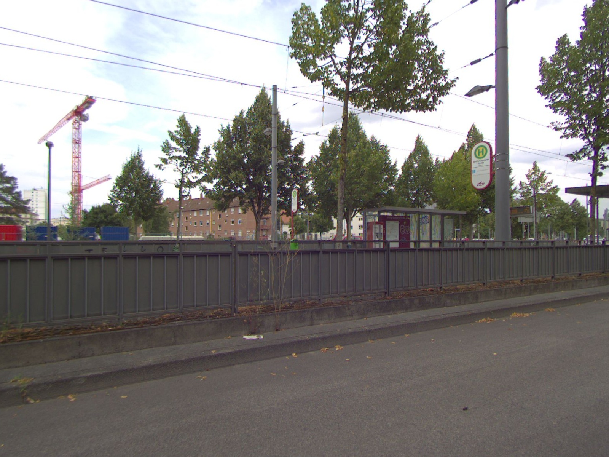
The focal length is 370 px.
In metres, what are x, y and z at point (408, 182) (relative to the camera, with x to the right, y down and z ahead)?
(11.09, -4.75, 40.74)

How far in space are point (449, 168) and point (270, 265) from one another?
2481cm

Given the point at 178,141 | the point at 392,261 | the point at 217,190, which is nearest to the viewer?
the point at 392,261

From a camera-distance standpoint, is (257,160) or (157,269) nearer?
(157,269)

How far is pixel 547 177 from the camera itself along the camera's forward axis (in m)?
31.8

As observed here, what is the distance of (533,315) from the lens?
22.9 ft

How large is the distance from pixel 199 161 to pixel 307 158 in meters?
17.1

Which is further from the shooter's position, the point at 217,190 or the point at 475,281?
the point at 217,190

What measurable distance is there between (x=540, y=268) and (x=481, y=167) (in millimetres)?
2739

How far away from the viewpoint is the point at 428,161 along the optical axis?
133ft

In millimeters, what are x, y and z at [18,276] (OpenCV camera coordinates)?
(-2942, 477, 3693)

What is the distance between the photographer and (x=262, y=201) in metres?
31.9

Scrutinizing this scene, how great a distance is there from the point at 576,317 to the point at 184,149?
14.3 metres

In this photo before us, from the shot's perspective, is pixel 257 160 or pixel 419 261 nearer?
pixel 419 261

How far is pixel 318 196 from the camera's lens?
118 ft

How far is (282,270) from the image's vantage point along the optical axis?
213 inches

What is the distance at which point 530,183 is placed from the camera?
110ft

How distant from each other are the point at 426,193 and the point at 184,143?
31547mm

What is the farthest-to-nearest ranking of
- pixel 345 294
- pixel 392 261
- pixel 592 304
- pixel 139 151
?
pixel 139 151 > pixel 592 304 > pixel 392 261 > pixel 345 294

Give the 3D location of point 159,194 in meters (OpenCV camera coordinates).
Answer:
(-10.88, -2.44, 27.49)

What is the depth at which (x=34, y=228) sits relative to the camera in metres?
32.7

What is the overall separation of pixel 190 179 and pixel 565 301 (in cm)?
1407

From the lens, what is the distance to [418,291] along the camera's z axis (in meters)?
6.94
